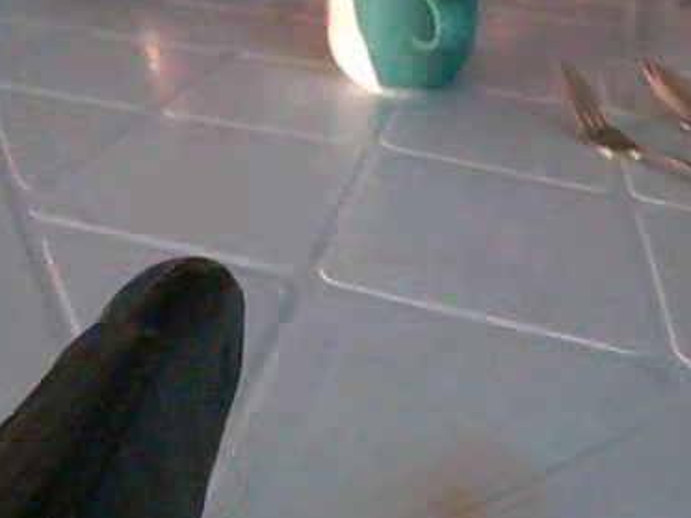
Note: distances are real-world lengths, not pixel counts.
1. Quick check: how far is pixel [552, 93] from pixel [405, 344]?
23.9 centimeters
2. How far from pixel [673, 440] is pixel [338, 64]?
27.4 centimeters
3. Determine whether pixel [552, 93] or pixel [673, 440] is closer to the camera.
pixel [673, 440]
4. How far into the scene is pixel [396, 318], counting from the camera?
21.0 centimeters
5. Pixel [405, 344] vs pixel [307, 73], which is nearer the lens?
pixel [405, 344]
